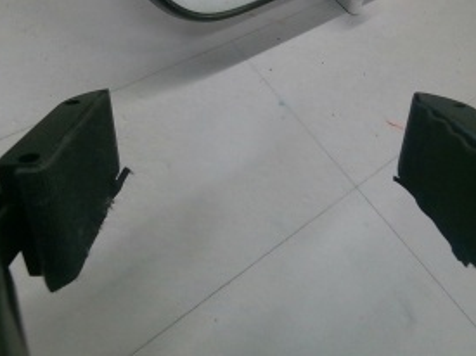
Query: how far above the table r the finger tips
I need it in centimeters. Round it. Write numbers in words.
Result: Five centimetres
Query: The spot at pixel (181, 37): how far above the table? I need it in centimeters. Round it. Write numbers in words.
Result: Zero centimetres
